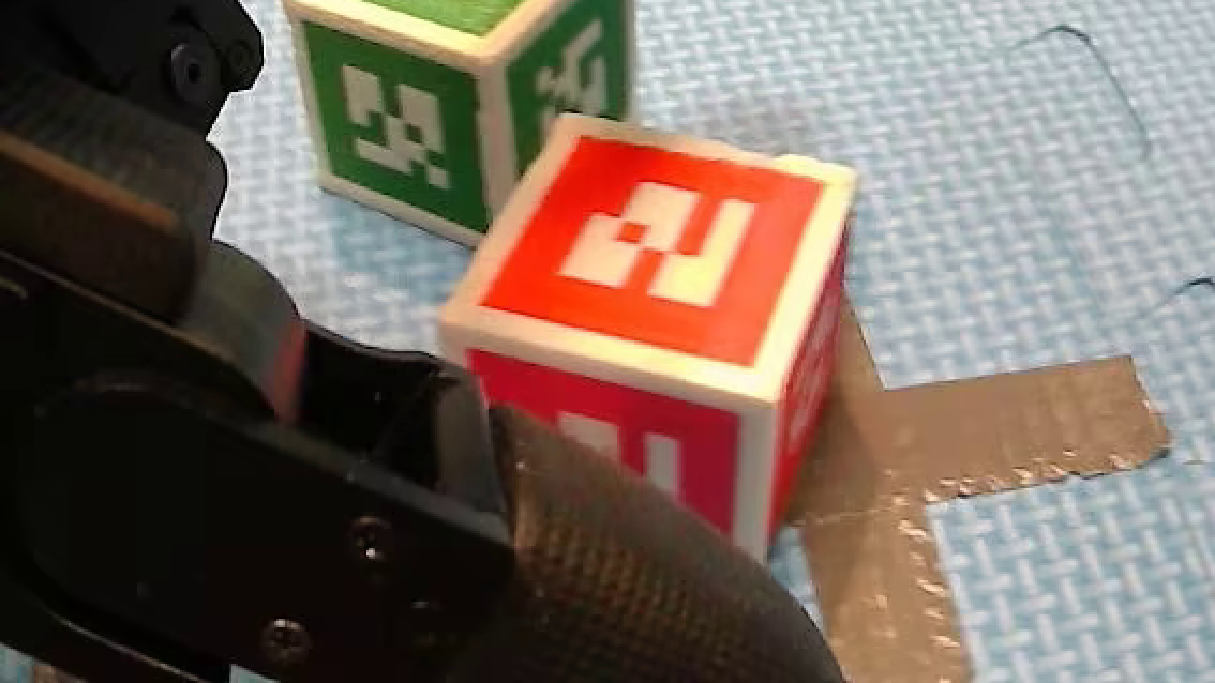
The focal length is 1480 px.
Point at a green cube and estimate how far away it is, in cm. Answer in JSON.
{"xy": [461, 50], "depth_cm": 16.6}
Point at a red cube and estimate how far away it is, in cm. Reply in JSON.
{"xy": [654, 300], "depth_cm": 13.3}
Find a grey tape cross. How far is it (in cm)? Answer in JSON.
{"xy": [1008, 437], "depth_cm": 16.4}
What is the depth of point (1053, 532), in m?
0.155
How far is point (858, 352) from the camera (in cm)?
17.5
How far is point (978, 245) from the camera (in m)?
0.189
